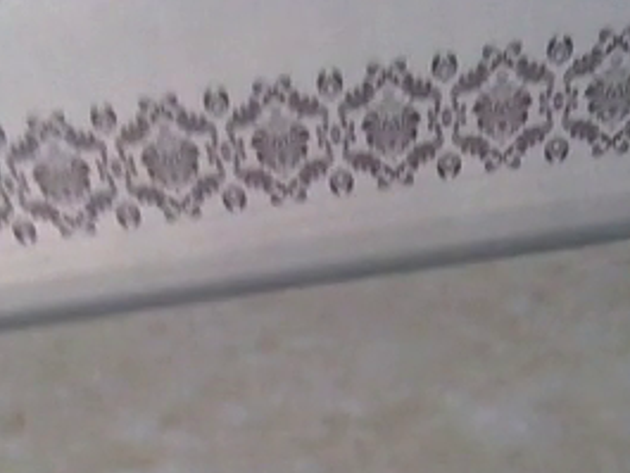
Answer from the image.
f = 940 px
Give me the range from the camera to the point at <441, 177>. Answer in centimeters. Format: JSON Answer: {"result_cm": 53.2}
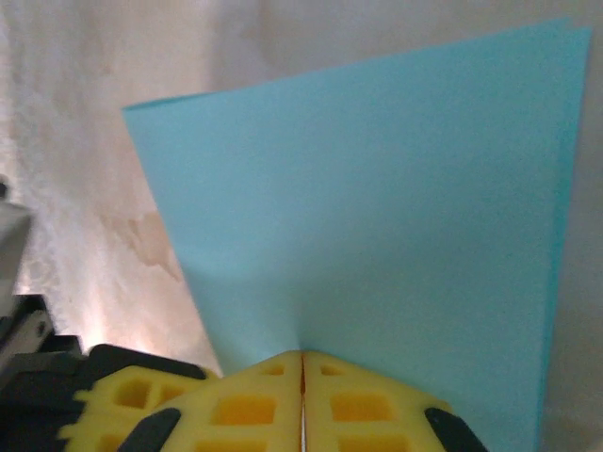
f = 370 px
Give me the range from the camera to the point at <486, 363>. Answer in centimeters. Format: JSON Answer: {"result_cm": 7.1}
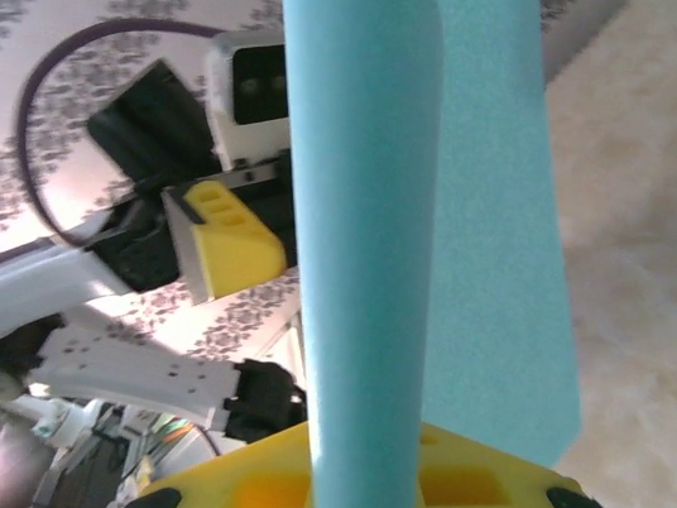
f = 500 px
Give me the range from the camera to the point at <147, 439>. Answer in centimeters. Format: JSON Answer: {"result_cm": 102.6}
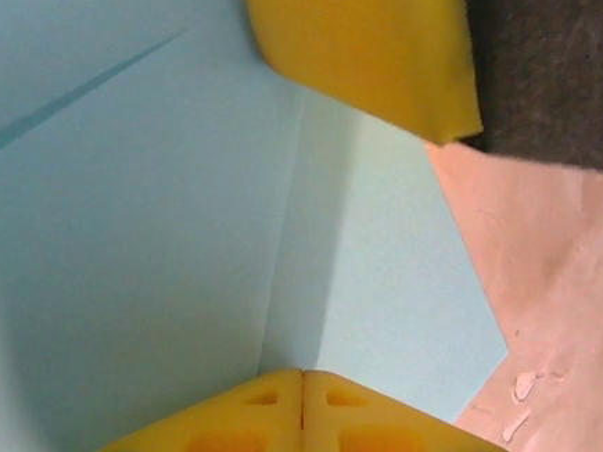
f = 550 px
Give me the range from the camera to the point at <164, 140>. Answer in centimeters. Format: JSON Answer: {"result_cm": 7.9}
